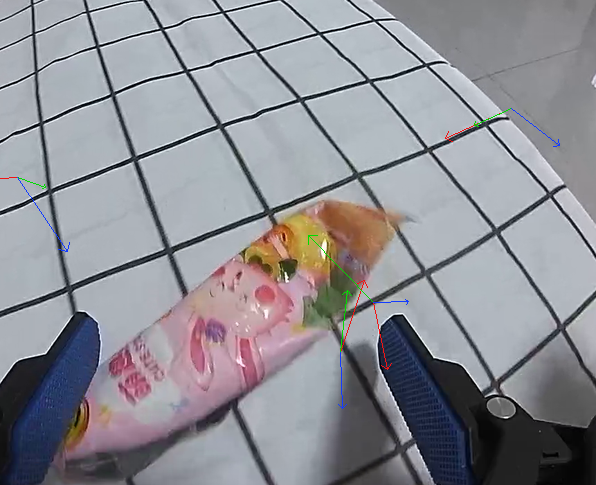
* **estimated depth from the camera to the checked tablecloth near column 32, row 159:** 16 cm
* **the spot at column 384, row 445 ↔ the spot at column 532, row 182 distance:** 13 cm
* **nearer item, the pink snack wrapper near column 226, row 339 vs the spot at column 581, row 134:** The pink snack wrapper near column 226, row 339
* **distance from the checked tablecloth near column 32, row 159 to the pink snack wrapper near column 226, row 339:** 12 cm
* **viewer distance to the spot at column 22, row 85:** 18 cm
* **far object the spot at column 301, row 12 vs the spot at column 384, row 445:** The spot at column 301, row 12
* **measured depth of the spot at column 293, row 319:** 12 cm
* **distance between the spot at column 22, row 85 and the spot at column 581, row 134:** 109 cm
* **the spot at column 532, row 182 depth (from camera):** 17 cm
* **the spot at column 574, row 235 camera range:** 16 cm
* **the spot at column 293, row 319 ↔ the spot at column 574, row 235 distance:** 13 cm
